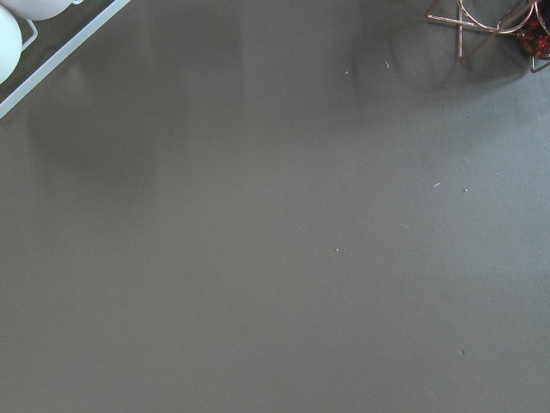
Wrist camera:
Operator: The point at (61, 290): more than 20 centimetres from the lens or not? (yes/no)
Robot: Yes
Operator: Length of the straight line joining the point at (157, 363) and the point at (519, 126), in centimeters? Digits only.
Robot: 44.4
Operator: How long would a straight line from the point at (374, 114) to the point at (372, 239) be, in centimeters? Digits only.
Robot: 12.9
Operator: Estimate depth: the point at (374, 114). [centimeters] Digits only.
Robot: 41.4
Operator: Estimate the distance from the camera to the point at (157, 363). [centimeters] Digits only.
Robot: 35.4
